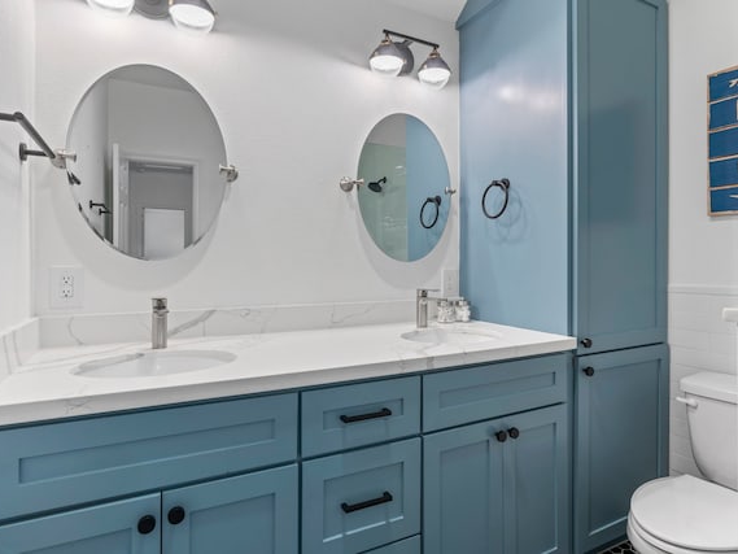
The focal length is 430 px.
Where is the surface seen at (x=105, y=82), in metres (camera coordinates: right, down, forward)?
(-0.88, -0.65, 1.49)

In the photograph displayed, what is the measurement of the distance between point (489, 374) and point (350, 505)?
0.57 m

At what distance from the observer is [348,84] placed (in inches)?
74.9

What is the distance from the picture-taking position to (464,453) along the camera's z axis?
1.34m

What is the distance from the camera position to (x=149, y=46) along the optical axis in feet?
5.07

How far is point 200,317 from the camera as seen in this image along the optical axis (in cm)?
160

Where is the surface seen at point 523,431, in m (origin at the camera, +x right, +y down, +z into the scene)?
(0.52, 0.52, 1.45)

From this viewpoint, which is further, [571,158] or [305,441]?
[571,158]

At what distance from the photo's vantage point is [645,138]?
1791 mm

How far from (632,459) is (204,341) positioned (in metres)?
1.74

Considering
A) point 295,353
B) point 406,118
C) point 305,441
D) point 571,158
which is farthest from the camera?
point 406,118

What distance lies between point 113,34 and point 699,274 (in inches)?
94.0

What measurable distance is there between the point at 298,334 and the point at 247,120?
2.80 ft

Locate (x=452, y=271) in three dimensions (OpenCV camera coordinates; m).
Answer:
(0.41, -0.03, 2.14)

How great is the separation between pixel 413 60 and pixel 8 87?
4.97 feet

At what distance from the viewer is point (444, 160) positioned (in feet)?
7.03

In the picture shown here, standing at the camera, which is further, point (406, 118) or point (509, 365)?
point (406, 118)

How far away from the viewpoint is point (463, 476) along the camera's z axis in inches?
52.7

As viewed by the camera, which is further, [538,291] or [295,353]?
[538,291]

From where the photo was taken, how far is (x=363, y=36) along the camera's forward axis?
6.38 ft

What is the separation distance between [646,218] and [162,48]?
6.54 feet

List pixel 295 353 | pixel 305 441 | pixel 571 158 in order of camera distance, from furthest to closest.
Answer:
pixel 571 158 > pixel 295 353 > pixel 305 441

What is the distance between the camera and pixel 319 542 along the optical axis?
44.3 inches
